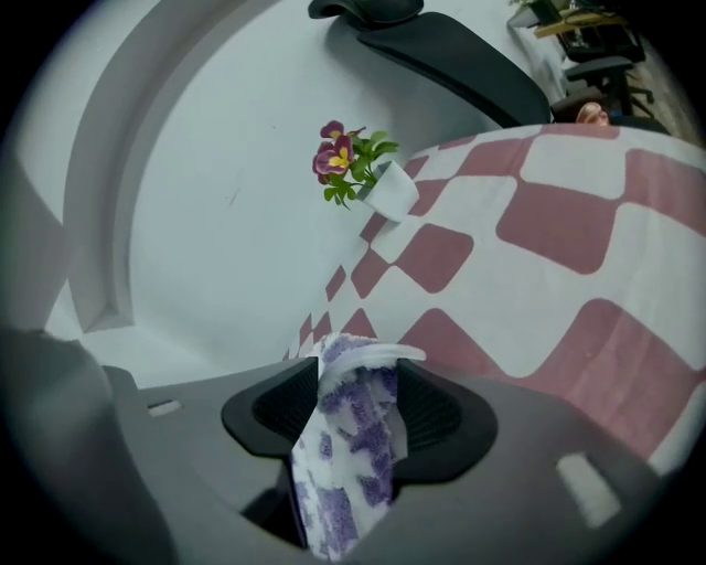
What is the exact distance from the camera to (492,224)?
0.11m

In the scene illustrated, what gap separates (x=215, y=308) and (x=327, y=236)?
375 millimetres

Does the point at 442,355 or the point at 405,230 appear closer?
the point at 442,355

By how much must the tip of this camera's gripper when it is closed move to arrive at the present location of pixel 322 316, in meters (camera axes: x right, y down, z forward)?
(-0.059, 0.025, 0.218)

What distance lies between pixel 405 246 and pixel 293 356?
356 mm

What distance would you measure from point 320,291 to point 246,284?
0.19 metres

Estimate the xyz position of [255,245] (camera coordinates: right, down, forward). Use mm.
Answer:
(-234, -74, 351)

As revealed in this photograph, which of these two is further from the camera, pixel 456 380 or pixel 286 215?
pixel 286 215

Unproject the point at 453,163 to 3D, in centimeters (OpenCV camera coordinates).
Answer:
(13.4, -15.5, 18.2)

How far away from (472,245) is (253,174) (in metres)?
0.41

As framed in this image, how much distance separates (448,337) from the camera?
11.0 cm

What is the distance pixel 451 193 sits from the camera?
0.17 m

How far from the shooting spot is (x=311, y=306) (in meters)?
0.41

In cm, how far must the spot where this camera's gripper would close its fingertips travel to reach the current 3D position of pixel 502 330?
10.3

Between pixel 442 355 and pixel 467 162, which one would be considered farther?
pixel 467 162

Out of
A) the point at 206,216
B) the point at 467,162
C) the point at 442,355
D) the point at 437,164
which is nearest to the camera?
the point at 442,355

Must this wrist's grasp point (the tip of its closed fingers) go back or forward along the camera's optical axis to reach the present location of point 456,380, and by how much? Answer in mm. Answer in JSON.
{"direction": "back", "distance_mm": 40}

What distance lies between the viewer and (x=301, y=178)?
318 mm

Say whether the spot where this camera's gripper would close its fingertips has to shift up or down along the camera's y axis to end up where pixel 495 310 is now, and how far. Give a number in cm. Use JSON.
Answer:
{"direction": "up", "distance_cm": 3.1}

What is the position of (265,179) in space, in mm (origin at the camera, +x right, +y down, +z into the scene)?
(-194, -210, 300)

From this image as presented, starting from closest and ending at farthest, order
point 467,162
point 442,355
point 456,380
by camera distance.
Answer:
point 456,380 → point 442,355 → point 467,162

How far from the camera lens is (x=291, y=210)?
34.0 centimetres

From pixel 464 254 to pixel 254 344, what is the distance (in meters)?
0.58

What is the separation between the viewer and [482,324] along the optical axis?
93 millimetres

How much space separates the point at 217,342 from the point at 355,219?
56.6 centimetres

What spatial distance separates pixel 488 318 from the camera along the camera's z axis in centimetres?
9.2

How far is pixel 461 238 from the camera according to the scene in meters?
0.14
